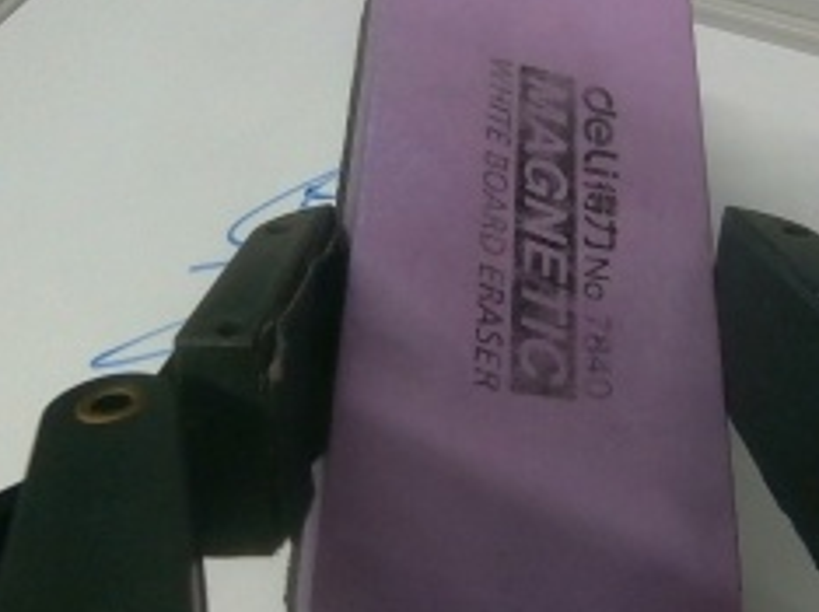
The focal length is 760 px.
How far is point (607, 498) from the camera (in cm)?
8.2
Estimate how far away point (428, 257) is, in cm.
8.9
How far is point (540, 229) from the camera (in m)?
0.09
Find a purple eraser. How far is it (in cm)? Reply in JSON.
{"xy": [519, 522], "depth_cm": 8.0}
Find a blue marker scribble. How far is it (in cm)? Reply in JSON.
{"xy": [145, 347], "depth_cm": 20.5}
